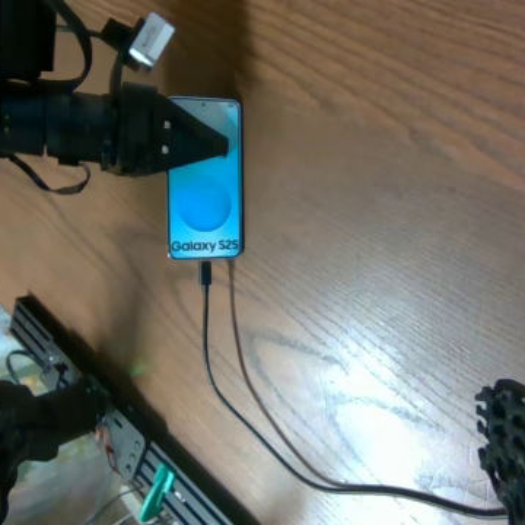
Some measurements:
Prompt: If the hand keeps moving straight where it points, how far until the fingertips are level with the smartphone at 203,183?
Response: 34.6 centimetres.

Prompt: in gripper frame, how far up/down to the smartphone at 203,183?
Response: Down 4.3 centimetres.

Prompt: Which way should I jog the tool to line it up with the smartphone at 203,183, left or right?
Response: Left.

